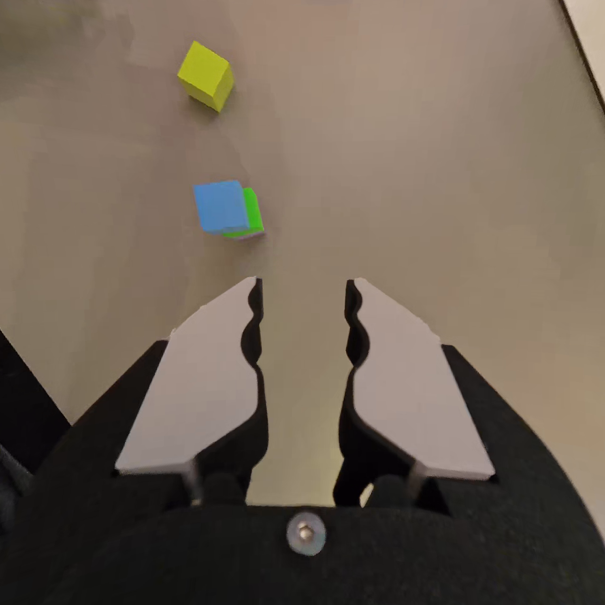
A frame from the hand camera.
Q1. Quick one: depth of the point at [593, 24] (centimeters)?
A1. 24.8cm.

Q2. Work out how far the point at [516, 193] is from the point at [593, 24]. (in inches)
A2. 5.1in.

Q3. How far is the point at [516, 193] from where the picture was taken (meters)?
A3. 0.264m.

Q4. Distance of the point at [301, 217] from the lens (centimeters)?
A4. 26.0cm.

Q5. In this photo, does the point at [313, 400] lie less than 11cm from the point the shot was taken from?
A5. No.

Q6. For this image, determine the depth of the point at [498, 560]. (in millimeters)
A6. 46mm.

